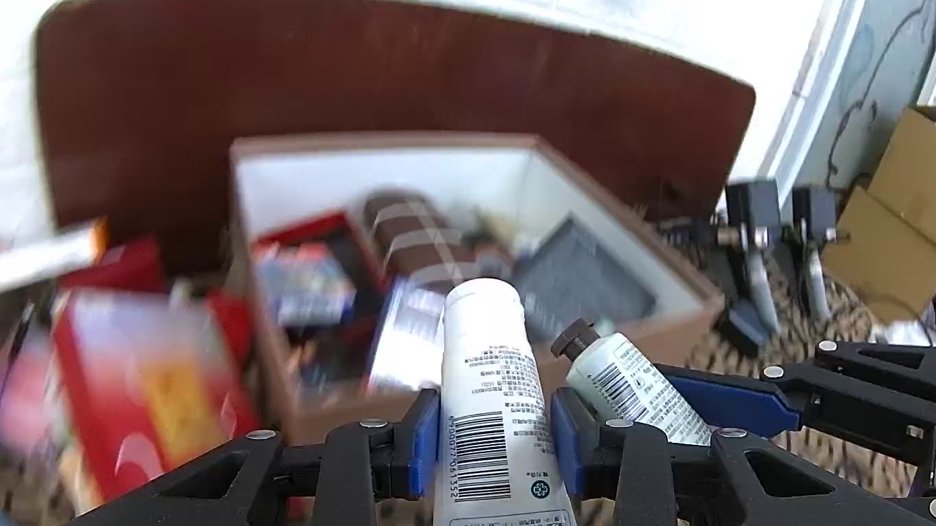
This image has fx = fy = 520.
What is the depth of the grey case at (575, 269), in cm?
39.8
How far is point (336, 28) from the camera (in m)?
0.357
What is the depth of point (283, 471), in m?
0.086
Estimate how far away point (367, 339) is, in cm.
32.8
